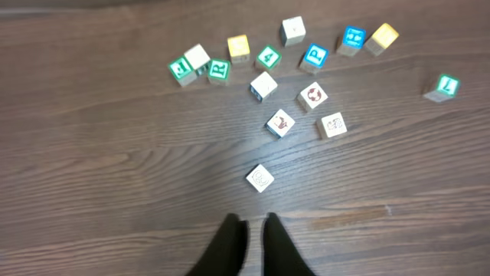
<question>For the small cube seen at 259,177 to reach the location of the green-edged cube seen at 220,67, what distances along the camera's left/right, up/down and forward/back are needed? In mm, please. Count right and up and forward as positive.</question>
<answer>(-58, 162, 18)</answer>
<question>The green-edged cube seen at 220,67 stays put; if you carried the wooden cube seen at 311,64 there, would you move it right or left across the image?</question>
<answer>left</answer>
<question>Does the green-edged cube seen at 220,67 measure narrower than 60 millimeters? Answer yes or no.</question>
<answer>yes</answer>
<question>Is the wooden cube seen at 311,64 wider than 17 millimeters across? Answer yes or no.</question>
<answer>yes</answer>
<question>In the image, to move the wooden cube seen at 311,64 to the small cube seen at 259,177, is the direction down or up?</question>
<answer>down</answer>
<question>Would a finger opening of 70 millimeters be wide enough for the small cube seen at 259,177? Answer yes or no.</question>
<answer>yes</answer>
